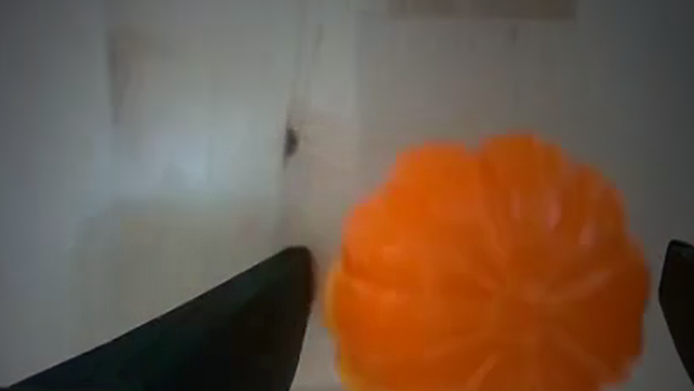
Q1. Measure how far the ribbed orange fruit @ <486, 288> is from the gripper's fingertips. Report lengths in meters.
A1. 0.021 meters in a straight line.

